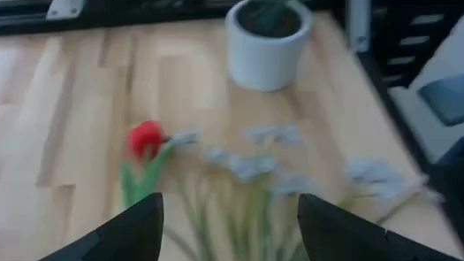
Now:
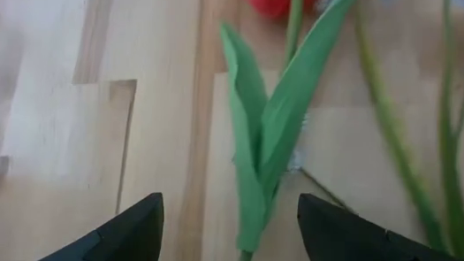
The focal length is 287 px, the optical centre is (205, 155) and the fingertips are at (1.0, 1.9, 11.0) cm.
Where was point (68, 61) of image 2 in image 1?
[33, 174]
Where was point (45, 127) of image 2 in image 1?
[15, 212]
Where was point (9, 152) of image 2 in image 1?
out of view
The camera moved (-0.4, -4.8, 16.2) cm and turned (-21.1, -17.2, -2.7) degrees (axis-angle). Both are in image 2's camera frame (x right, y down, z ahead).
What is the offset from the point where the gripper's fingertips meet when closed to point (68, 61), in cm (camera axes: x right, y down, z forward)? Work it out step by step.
Same point in image 1: (33, 174)
Lens distortion: small
Corrected for the turn = (33, 174) rotated by (21.1, 17.2, 2.7) degrees = (132, 63)
Shift in x = 132 − 68 = 64 px
Pixels from centre = 132 − 205 = -73 px
Depth = (focal length × move right − pixels from centre × move ahead) / shift = (287 × (-0.4) − (-73) × 16.2) / 64 = (-114.8 − (-1182.6)) / 64 = 1067.8 / 64 = 16.7 cm
Right of the camera = (x − centre x) × depth / focal length = (68 − 205) × 16.7 / 287 = -8.0 cm
Down from the camera = (y − centre y) × depth / focal length = (61 − 155) × 16.7 / 287 = -5.5 cm
Offset = (right, down, depth) − fingertips = (-8.0, -5.5, 16.7) − (1.0, 1.9, 11.0) = (-9.0, -7.4, 5.7) cm
Between the fingers? no
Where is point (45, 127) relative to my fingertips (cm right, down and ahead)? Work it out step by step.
Same point in image 1: (15, 212)
Lens distortion: small
Corrected for the turn = (15, 212) rotated by (21.1, 17.2, 2.7) degrees = (122, 98)
Shift in x = 122 − 45 = 77 px
Pixels from centre = 122 − 205 = -83 px
Depth = (focal length × move right − pixels from centre × move ahead) / shift = (287 × (-0.4) − (-83) × 16.2) / 77 = (-114.8 − (-1344.6)) / 77 = 1229.8 / 77 = 16.0 cm
Right of the camera = (x − centre x) × depth / focal length = (45 − 205) × 16.0 / 287 = -8.9 cm
Down from the camera = (y − centre y) × depth / focal length = (127 − 155) × 16.0 / 287 = -1.6 cm
Offset = (right, down, depth) − fingertips = (-8.9, -1.6, 16.0) − (1.0, 1.9, 11.0) = (-9.9, -3.5, 5.0) cm
Between the fingers? no
